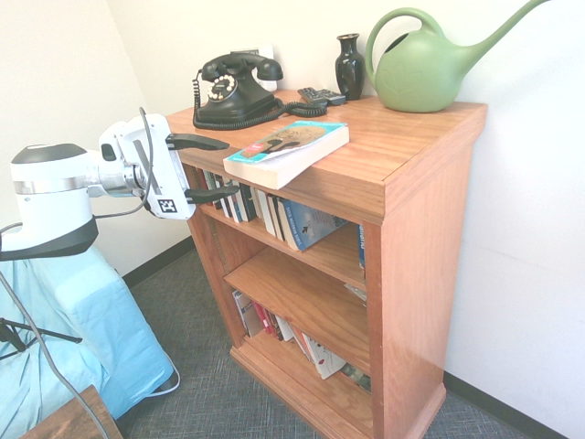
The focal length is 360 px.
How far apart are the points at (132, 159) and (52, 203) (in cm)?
13.5
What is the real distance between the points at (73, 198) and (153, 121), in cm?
17.3
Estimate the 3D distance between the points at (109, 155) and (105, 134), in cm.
3.4
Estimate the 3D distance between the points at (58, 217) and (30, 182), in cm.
6.1
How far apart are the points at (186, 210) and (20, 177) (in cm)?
25.0
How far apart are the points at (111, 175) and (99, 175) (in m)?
0.029
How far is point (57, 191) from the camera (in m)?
0.543
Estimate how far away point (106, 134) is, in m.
0.570
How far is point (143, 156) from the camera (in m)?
0.598
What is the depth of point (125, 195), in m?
0.629
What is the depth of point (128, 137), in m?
0.571
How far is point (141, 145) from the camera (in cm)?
58.1
